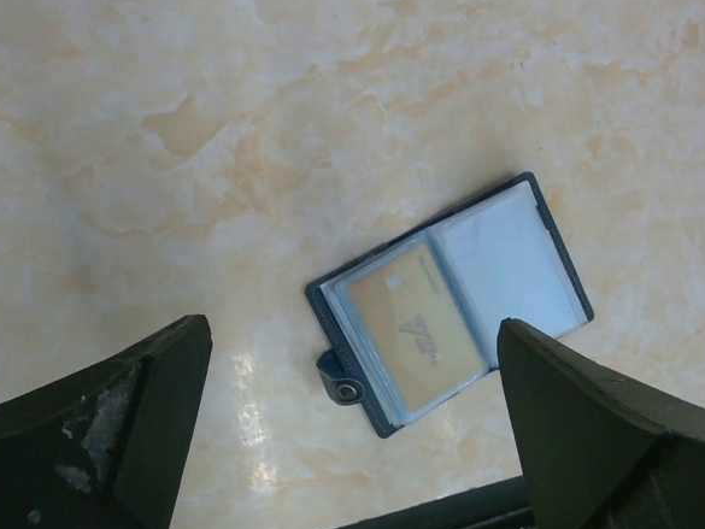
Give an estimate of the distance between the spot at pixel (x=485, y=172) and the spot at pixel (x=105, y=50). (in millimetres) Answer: The estimated distance from the spot at pixel (x=105, y=50) to the spot at pixel (x=485, y=172) is 225 millimetres.
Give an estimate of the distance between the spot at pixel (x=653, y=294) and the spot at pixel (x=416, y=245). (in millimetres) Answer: The estimated distance from the spot at pixel (x=416, y=245) to the spot at pixel (x=653, y=294) is 188 millimetres.
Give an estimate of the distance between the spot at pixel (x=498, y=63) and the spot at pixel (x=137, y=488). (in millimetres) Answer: The estimated distance from the spot at pixel (x=137, y=488) to the spot at pixel (x=498, y=63) is 311 millimetres.
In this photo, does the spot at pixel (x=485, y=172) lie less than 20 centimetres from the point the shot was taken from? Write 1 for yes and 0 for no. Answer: 0
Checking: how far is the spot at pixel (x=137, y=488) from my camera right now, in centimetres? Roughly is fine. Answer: In this image, the depth of the spot at pixel (x=137, y=488) is roughly 10 centimetres.
